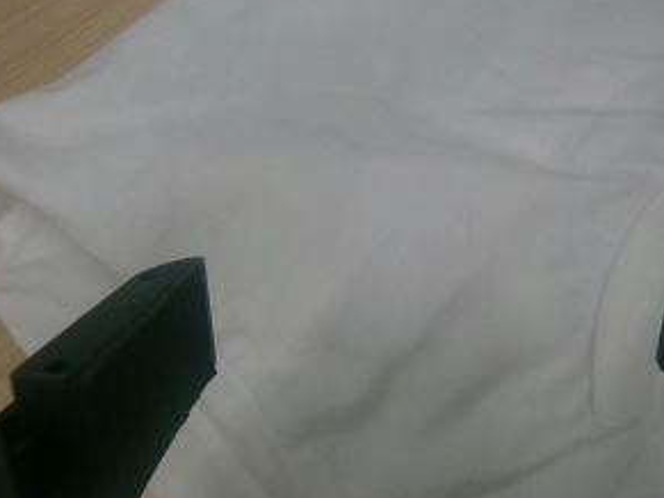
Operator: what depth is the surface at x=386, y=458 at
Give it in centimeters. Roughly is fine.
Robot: About 13 cm
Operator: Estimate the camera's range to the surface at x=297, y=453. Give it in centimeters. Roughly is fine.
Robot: About 14 cm
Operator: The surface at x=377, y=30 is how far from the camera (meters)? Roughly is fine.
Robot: About 0.19 m
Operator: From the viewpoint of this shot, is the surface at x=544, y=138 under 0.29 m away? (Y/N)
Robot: Y
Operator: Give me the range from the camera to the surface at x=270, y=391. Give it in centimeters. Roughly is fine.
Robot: About 14 cm
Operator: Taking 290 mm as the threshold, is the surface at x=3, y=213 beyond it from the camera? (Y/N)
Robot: N
